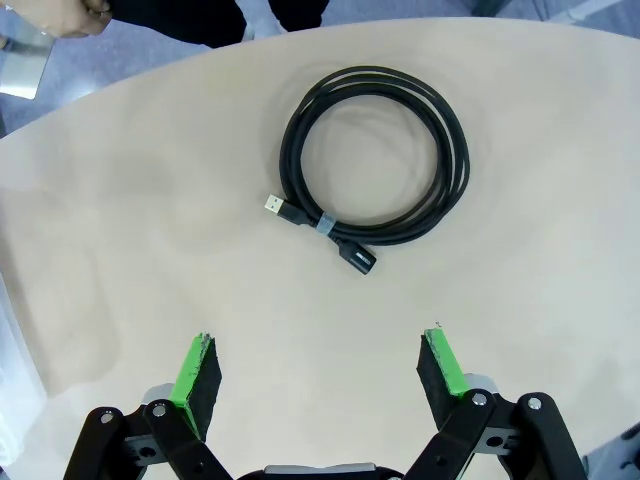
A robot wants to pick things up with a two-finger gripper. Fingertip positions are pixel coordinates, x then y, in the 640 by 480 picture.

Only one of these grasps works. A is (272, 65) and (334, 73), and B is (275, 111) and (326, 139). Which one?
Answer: B

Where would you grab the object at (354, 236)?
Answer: [[393, 51], [400, 120]]

